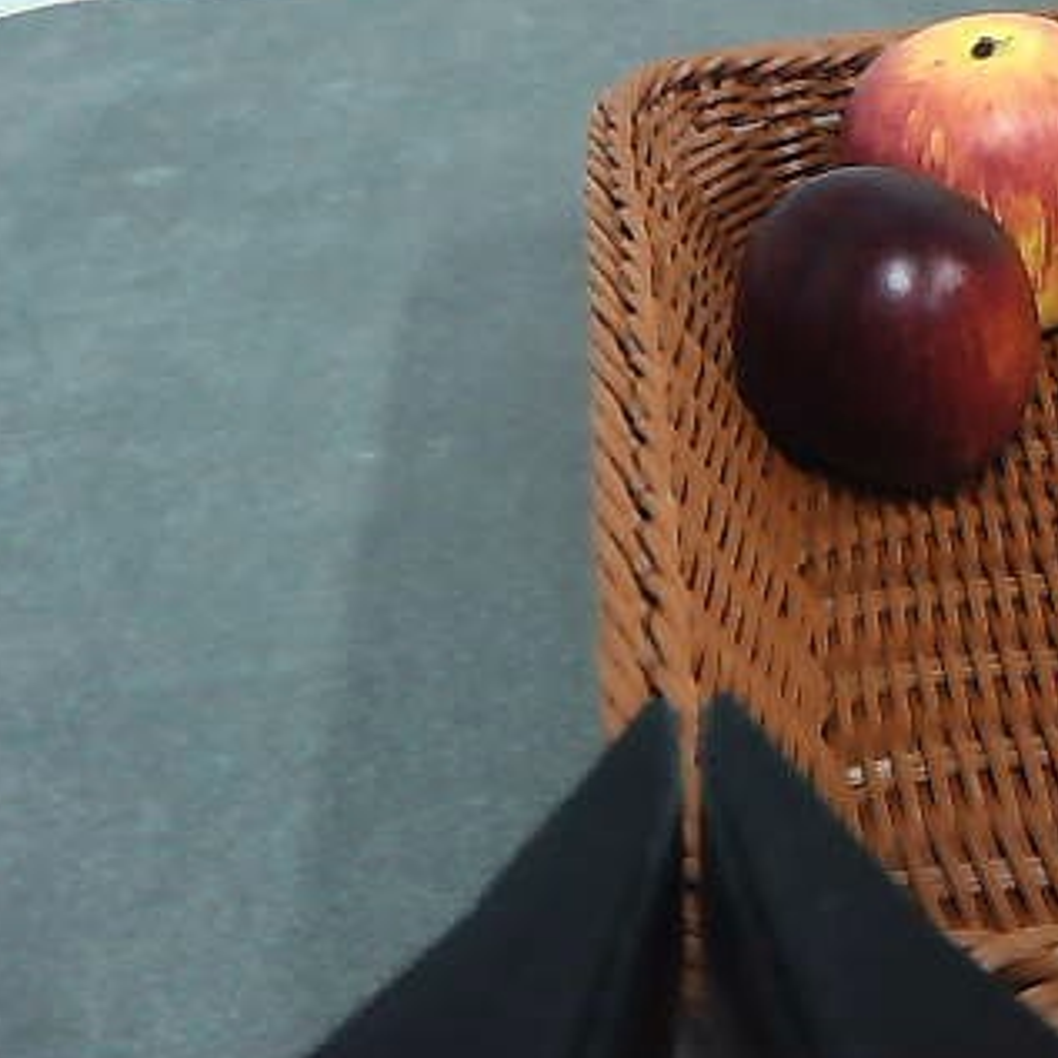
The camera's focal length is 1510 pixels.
Does the dark red-purple fruit at [886, 325] fall inside the left half of the frame? -> No
If an object at the centre and the dark red-purple fruit at [886, 325] were listed from left to right, would the dark red-purple fruit at [886, 325] be listed before or after the centre object? -> After
